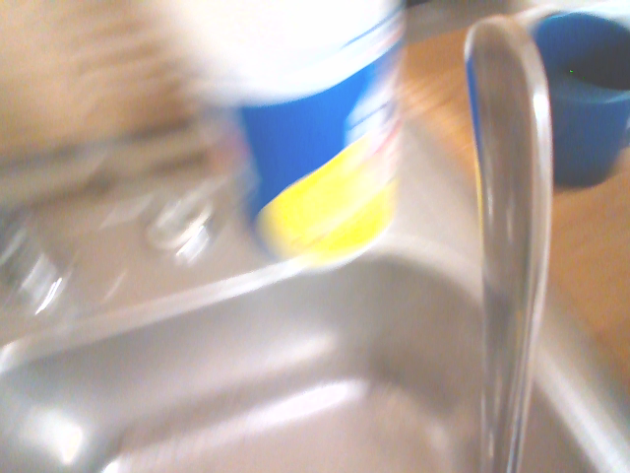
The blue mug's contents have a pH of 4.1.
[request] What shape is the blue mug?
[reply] The blue mug is roughly cylindrical.
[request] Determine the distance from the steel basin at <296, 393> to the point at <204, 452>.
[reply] around 2.4 inches
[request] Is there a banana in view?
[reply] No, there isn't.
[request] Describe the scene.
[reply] A blurry view shows a metal sink with a white, blue and yellow container standing at its back edge. A shiny metal handle rises in the foreground on the right. Behind it, a blue mug sits on a wood-coloured counter.
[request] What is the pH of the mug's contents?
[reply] pH 4.1
